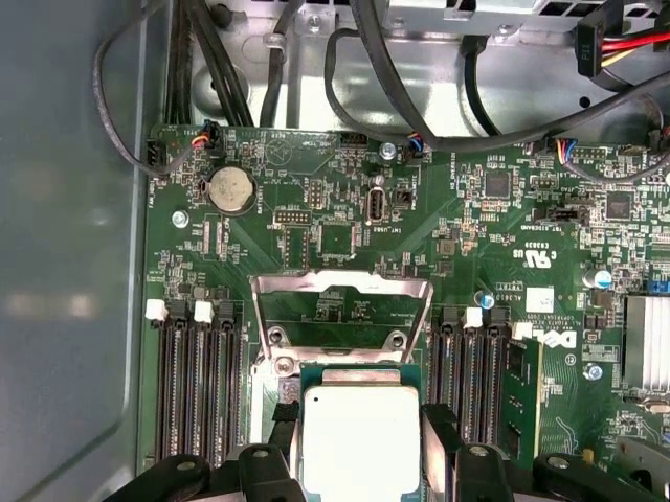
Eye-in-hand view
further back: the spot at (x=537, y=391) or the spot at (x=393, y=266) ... The spot at (x=393, y=266).
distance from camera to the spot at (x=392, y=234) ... 19.1 centimeters.
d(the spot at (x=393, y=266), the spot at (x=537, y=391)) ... 7.7 centimeters.
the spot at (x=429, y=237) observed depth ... 19.1 centimeters.
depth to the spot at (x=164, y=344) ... 18.6 centimeters.
